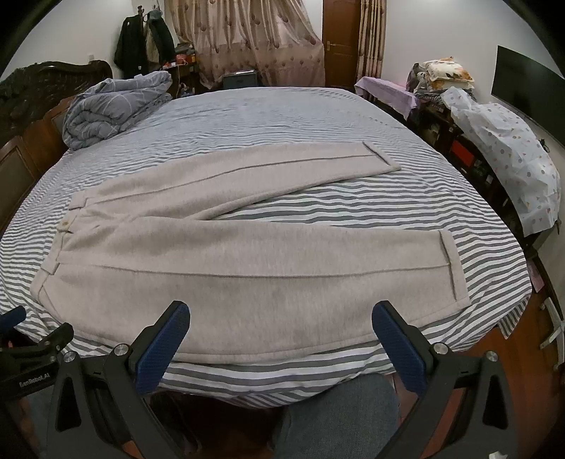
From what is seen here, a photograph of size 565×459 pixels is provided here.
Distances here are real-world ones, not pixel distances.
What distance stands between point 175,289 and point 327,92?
55.03 inches

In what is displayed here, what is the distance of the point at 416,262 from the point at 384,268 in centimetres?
6.7

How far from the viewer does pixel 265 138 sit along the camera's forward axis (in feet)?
1.840

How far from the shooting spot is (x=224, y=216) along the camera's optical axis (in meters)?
0.356

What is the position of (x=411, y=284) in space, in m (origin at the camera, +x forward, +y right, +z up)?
(0.274, 0.193, -0.066)

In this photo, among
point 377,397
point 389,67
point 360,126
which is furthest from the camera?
point 389,67

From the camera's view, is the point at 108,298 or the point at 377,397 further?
the point at 108,298

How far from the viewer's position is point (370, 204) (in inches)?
15.08

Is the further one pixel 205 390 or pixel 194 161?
pixel 194 161

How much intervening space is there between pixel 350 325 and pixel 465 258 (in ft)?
0.916

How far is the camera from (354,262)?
11.72 inches

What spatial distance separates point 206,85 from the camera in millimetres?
2549

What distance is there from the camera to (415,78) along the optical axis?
4.808ft

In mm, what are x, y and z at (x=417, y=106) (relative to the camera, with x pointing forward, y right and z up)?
(1449, 1293, 1253)

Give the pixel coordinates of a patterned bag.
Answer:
[509,166]

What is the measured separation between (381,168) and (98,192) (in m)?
0.723

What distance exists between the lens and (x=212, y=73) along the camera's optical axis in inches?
94.72

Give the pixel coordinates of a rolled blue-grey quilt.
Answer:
[113, 106]

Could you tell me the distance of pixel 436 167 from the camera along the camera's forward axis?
0.523 m
